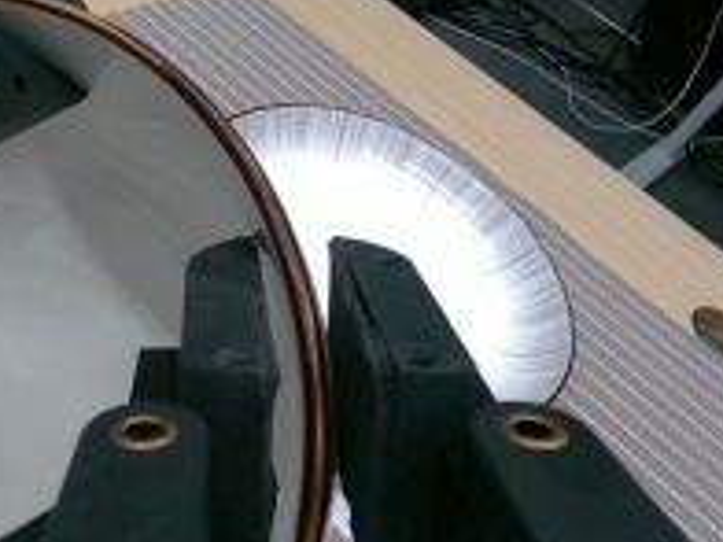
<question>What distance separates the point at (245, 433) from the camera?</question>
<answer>2.5 inches</answer>
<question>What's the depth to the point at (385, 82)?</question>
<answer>20.0 inches</answer>
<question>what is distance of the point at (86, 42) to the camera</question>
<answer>3.8 inches</answer>
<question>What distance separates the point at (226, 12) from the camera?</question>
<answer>19.1 inches</answer>
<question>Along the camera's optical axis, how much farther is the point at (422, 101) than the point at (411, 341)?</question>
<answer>17.3 inches</answer>
